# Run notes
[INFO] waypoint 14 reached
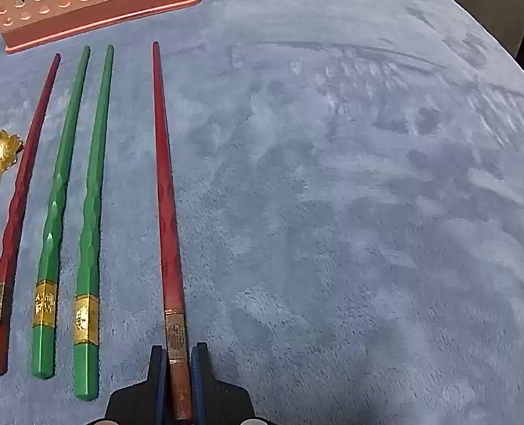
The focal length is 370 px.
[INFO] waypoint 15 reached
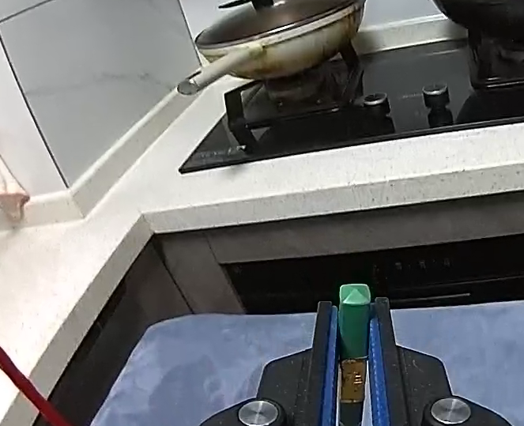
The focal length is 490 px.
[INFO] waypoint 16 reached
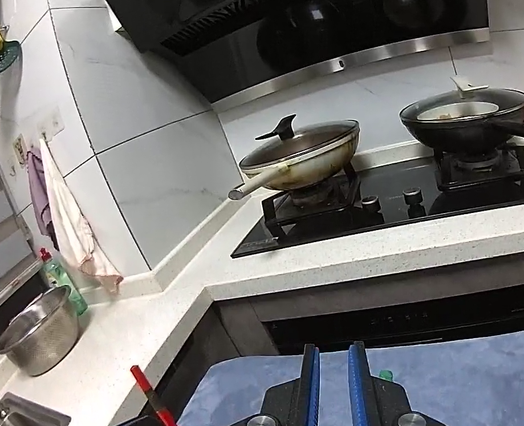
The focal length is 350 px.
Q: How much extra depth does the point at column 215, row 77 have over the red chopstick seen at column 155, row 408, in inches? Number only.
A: 32.4
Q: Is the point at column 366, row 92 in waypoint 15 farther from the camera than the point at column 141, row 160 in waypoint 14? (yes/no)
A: yes
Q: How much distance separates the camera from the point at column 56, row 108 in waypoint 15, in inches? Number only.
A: 30.5
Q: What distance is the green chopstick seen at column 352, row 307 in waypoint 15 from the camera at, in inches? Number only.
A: 4.3
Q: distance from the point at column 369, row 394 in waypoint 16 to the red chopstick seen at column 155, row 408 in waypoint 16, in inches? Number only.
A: 8.2
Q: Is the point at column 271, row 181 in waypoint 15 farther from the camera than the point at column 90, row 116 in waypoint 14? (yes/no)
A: yes
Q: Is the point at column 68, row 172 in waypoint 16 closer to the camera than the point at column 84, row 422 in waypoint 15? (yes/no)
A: no
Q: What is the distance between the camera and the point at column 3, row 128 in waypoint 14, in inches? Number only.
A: 7.8
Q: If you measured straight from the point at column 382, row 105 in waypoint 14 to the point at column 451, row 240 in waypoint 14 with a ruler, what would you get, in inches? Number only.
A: 3.5
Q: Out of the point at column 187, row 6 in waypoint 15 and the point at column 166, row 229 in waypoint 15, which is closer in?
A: point at column 166, row 229 in waypoint 15
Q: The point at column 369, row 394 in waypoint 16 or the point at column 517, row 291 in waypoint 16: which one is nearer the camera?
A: point at column 369, row 394 in waypoint 16
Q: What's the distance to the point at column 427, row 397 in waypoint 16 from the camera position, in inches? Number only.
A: 13.3
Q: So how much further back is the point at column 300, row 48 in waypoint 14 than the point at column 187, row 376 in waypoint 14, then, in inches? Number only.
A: 4.8
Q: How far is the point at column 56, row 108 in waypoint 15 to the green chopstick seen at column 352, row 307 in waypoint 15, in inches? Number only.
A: 31.1
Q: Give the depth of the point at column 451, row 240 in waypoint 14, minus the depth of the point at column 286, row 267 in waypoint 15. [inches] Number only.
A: -23.6
